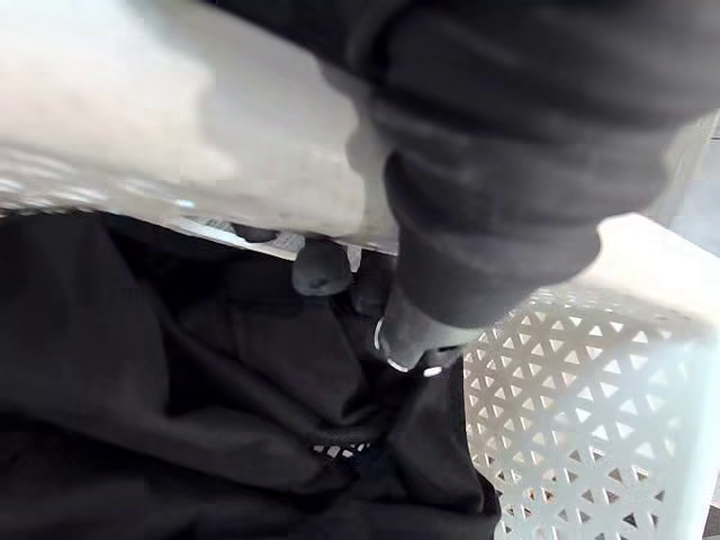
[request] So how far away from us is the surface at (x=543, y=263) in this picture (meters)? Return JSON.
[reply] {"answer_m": 0.057}
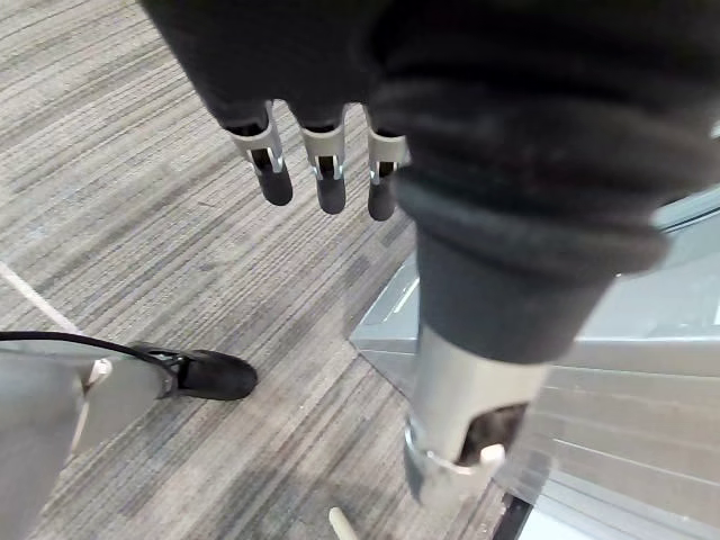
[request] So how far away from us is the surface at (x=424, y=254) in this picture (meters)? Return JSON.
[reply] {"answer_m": 0.062}
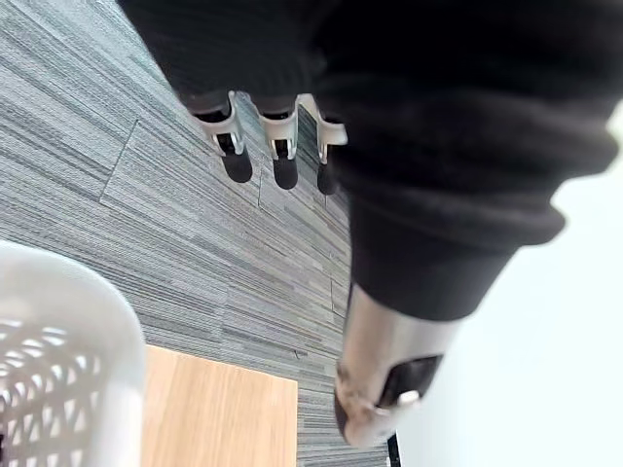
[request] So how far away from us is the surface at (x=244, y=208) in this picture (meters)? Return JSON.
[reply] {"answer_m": 1.008}
